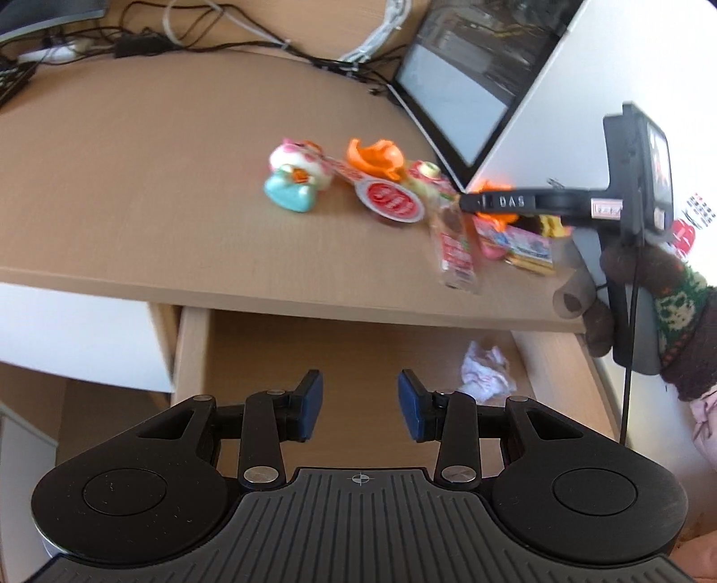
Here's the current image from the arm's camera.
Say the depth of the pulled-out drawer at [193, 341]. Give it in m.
0.175
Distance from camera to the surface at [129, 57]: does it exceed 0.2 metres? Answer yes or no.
Yes
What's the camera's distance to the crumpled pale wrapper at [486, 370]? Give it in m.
0.333
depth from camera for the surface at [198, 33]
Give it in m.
0.411
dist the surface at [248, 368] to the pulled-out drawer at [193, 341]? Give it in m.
0.108
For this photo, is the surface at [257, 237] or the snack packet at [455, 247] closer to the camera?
surface at [257, 237]
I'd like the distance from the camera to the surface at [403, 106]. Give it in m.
0.502
